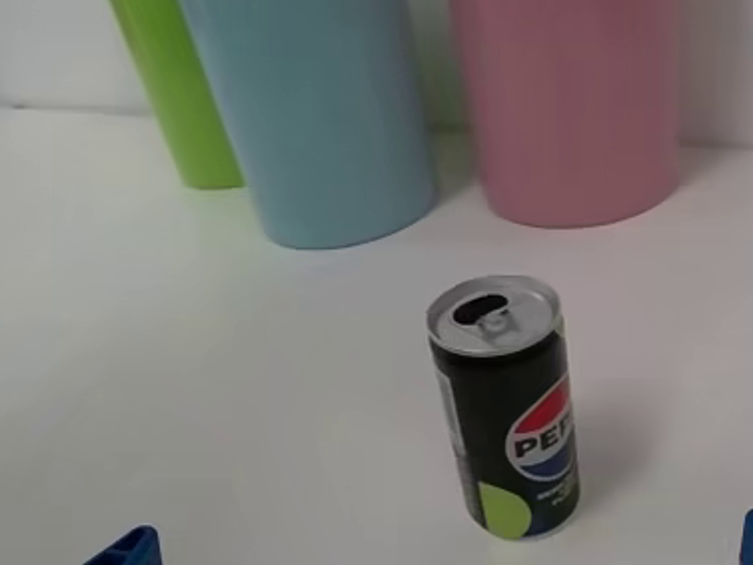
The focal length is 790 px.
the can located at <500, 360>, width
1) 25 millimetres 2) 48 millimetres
2)
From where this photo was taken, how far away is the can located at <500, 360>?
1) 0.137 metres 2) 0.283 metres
2)
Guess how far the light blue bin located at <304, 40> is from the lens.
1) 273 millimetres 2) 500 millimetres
2)
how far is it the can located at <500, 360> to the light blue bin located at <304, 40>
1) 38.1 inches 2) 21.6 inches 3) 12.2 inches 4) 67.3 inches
3)
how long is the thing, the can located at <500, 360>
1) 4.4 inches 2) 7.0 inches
1)
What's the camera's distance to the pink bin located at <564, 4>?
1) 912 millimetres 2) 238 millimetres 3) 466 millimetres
3)
